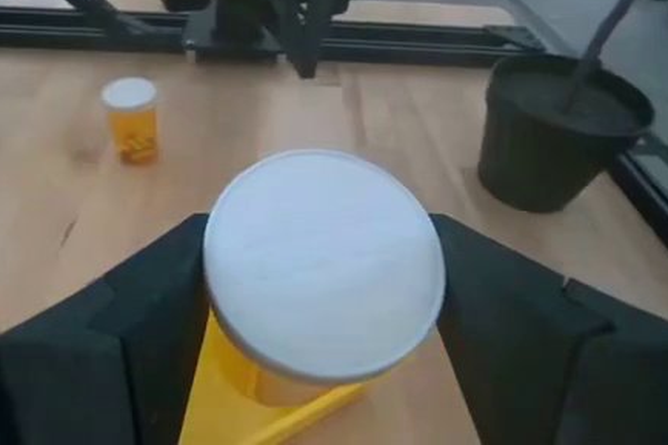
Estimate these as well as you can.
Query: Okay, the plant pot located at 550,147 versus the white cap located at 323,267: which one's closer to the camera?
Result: The white cap.
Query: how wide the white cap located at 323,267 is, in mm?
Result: 45 mm.
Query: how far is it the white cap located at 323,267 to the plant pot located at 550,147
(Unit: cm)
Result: 34.6 cm.
